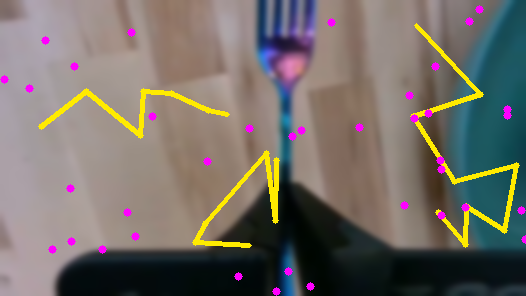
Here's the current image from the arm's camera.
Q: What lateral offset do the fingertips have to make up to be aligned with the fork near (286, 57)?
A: left 0.002 m
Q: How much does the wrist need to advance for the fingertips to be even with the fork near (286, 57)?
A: 0.012 m
